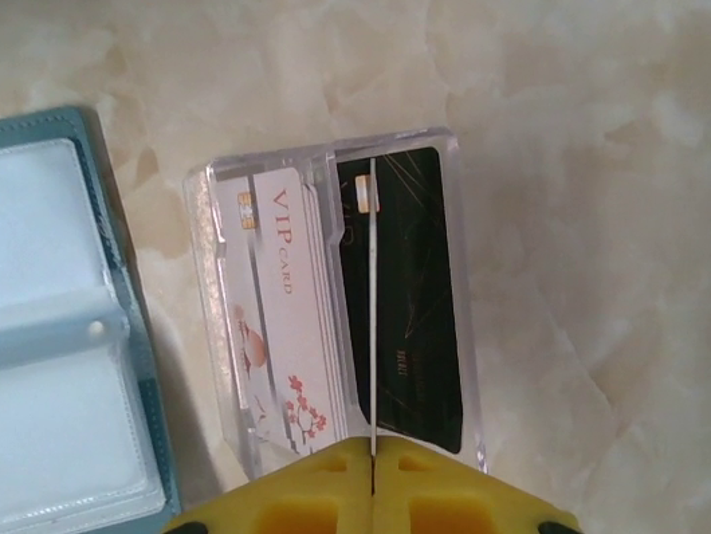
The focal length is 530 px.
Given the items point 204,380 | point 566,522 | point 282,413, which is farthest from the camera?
point 204,380

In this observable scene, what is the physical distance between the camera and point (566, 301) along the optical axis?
207 mm

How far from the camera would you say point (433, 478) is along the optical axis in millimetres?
74

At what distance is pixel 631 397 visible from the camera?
0.214 metres

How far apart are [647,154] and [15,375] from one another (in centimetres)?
24.7

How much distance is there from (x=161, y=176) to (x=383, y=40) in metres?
0.094

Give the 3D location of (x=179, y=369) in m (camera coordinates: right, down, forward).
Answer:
(-0.066, 0.039, 0.200)

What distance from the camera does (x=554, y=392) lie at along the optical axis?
212mm

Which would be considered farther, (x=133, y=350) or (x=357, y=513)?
(x=133, y=350)

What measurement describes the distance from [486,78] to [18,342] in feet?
0.628

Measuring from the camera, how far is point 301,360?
0.540ft

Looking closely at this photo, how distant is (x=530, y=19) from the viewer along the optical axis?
193 mm

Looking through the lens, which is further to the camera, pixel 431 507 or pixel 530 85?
pixel 530 85

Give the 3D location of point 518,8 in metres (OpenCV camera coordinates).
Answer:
(0.060, -0.096, 0.192)

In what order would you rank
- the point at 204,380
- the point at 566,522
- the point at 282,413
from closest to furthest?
the point at 566,522 → the point at 282,413 → the point at 204,380

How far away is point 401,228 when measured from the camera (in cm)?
14.8

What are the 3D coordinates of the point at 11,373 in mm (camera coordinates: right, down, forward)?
(-119, 37, 185)

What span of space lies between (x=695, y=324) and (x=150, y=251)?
0.715 feet

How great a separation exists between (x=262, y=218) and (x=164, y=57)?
73 millimetres

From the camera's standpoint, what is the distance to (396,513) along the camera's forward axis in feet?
0.216

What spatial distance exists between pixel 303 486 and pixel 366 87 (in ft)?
0.502

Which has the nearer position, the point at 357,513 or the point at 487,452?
the point at 357,513

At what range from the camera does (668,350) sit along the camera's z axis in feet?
0.699
